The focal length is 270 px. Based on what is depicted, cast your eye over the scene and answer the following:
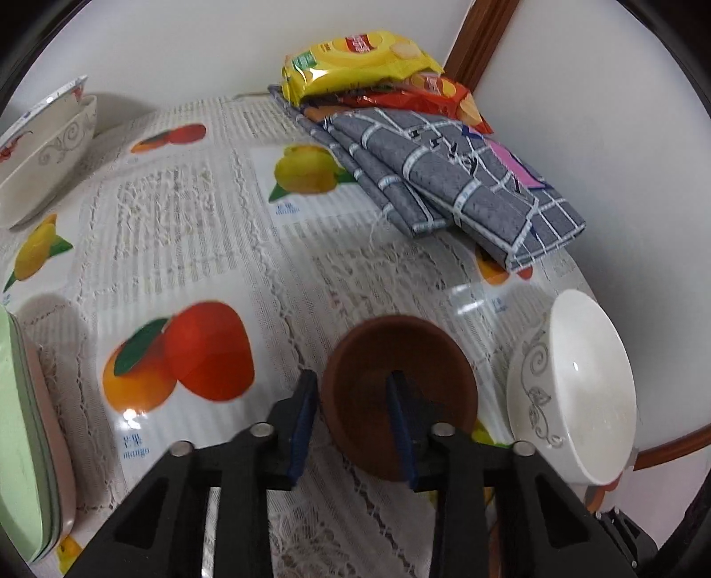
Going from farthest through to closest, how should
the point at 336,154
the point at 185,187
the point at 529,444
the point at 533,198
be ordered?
1. the point at 533,198
2. the point at 336,154
3. the point at 185,187
4. the point at 529,444

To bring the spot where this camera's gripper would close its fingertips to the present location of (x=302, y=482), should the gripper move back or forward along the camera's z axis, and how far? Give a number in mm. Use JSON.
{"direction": "back", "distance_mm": 27}

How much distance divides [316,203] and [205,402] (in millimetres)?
147

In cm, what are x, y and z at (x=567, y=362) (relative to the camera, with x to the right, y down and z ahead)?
(15.4, 3.7, 14.7)

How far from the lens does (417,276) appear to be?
0.558 feet

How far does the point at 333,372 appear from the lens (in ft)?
0.335

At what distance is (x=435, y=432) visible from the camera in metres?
0.074

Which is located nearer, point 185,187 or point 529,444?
point 529,444

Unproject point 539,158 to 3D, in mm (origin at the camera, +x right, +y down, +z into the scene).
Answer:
(332, -266, 342)

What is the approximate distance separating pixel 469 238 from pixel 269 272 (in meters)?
0.150

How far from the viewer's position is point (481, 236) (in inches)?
5.82

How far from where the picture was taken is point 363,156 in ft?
0.600

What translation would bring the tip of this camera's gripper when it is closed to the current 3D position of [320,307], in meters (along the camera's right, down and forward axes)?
(-0.016, -0.036, 0.014)

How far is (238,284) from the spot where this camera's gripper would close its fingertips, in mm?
78

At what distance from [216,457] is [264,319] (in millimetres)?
78

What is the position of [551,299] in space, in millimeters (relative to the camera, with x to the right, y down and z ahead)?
(189, -10, 208)

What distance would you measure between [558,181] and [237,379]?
52.4 centimetres

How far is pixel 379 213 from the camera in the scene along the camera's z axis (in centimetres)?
19.3

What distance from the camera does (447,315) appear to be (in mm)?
164

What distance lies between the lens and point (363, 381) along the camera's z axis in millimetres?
121

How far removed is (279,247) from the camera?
157 millimetres

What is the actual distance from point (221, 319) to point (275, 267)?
43 millimetres

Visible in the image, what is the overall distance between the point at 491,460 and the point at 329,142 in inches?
9.84

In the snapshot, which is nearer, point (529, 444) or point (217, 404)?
point (529, 444)

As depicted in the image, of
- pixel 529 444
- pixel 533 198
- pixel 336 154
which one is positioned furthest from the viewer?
pixel 533 198

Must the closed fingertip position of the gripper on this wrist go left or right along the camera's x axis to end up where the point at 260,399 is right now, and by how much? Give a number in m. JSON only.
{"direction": "left", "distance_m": 0.041}
